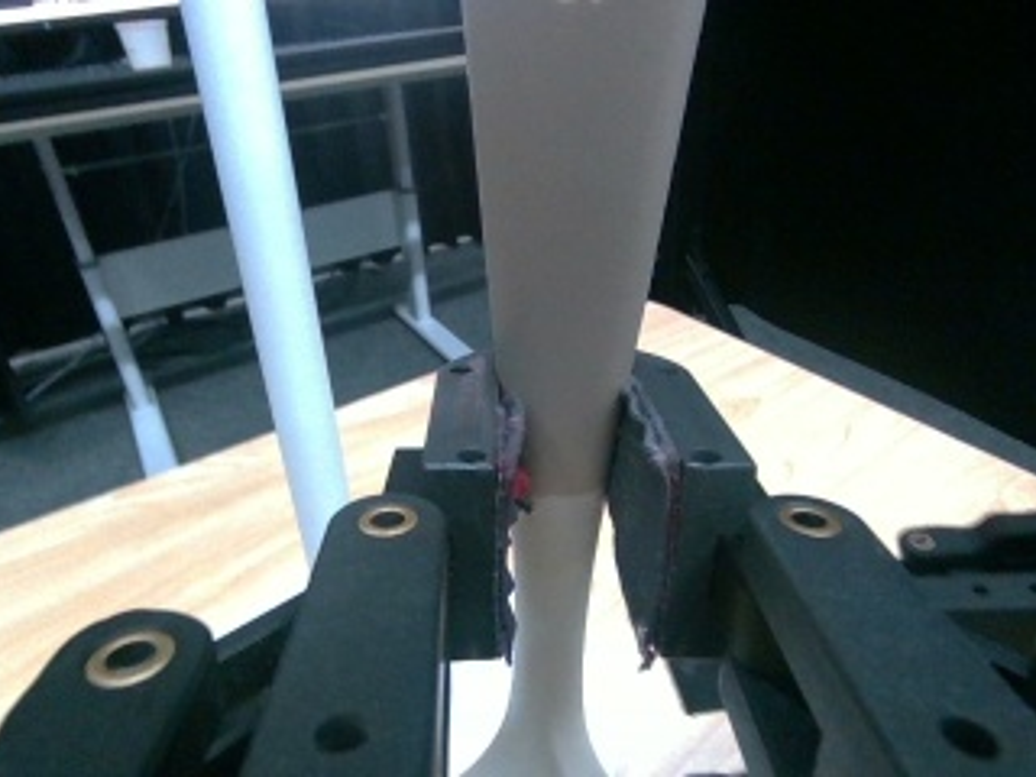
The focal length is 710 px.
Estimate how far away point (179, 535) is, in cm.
43.7
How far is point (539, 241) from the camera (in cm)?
7.5
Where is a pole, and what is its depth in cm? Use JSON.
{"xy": [267, 244], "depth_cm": 19.1}
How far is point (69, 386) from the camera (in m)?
1.820
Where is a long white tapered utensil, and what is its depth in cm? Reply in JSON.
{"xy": [577, 244], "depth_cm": 7.5}
